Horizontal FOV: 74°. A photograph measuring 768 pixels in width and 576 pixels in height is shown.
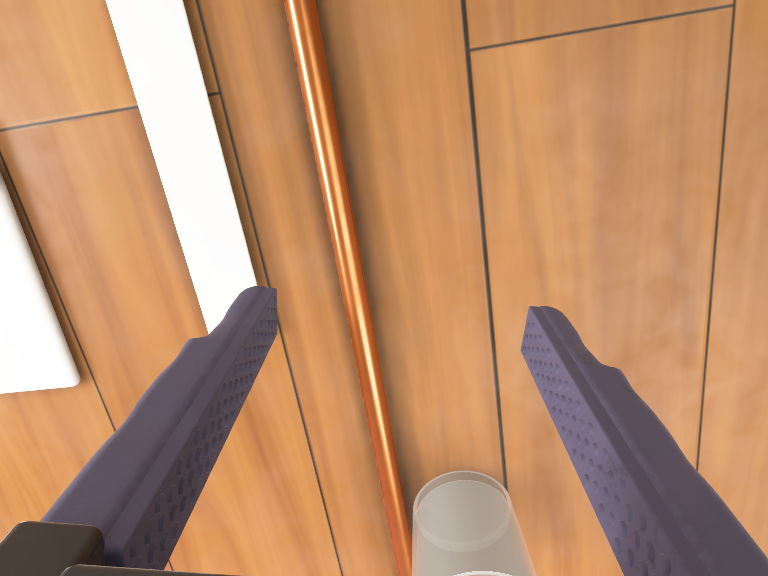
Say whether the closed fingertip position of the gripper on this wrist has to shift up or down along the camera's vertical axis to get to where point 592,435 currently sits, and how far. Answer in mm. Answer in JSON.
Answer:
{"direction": "down", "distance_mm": 21}

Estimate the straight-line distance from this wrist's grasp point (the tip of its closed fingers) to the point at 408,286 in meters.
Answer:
0.162

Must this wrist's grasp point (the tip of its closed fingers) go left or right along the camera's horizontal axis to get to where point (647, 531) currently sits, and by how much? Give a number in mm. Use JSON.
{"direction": "right", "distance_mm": 39}

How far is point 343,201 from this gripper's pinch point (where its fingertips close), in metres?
0.144

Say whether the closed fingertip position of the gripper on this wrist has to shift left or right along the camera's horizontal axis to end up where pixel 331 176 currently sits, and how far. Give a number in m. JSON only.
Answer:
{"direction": "left", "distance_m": 0.035}

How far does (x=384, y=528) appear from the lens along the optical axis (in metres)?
0.404

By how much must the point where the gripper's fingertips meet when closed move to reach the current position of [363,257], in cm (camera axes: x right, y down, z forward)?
(-1.9, -3.0, 15.5)

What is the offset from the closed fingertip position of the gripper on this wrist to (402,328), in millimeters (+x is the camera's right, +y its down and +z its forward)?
(7, 17, 172)

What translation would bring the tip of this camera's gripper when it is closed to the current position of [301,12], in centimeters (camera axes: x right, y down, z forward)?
(-4.8, -15.1, 9.2)

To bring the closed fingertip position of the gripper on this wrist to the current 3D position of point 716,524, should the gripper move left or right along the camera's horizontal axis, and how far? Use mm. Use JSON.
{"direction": "right", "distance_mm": 48}

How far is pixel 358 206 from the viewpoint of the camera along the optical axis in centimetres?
31.1

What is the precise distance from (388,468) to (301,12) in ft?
0.956

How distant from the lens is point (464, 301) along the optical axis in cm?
33.2

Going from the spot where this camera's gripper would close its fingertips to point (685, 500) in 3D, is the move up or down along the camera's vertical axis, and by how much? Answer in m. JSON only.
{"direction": "down", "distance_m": 0.026}

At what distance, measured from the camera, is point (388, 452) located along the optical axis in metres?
0.358

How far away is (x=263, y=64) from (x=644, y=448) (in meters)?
0.268

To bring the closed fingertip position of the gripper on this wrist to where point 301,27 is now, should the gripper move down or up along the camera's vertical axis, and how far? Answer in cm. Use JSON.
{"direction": "up", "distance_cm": 14.4}

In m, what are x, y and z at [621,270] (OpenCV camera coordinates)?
(0.150, -0.011, 0.322)

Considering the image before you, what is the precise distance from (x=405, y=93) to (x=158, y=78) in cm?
13.6

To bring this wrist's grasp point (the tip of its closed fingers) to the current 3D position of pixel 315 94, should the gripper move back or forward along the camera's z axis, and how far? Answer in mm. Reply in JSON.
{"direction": "forward", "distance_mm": 105}
